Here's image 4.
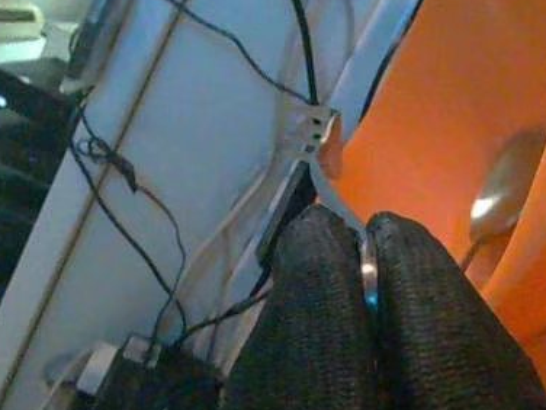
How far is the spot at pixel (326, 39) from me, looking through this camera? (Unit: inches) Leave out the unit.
21.7
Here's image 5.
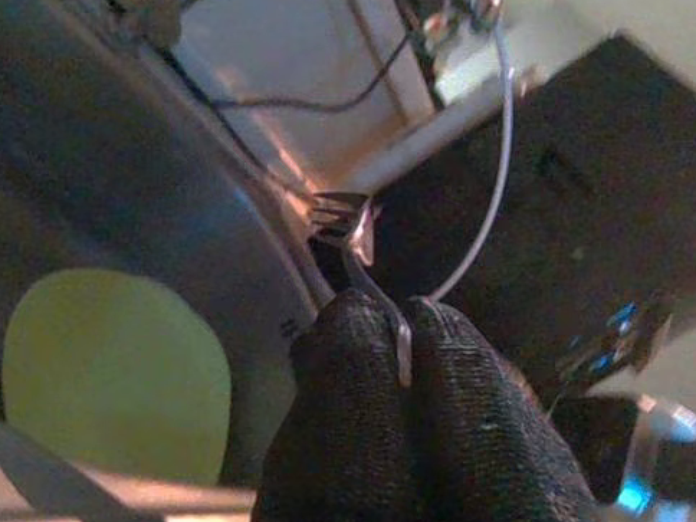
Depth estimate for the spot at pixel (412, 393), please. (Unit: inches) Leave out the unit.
2.9
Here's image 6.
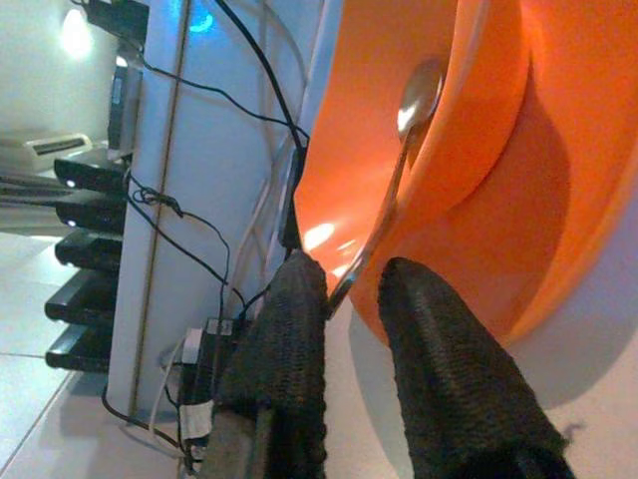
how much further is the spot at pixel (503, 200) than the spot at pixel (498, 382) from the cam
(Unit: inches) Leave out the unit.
3.2
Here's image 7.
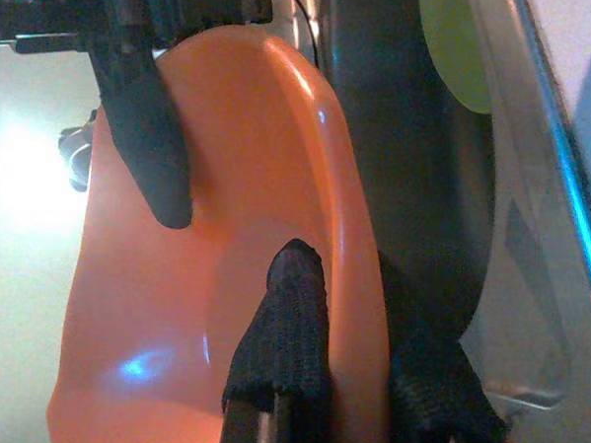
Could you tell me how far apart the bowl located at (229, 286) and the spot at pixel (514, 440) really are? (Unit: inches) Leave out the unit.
5.2
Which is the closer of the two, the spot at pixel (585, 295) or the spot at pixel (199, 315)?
spot at pixel (585, 295)
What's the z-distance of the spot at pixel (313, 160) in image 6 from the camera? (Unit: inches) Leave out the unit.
10.8
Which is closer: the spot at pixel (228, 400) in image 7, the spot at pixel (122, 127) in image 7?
spot at pixel (228, 400) in image 7
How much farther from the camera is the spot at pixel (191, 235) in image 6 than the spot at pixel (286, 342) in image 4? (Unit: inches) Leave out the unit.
19.6
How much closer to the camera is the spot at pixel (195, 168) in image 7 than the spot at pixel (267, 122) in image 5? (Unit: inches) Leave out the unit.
19.7
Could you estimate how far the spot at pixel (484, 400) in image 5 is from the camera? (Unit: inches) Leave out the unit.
2.7
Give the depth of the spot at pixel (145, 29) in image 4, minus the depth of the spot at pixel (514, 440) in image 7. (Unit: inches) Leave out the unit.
14.8
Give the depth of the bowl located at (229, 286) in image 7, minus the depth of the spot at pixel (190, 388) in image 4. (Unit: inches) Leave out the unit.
-15.2
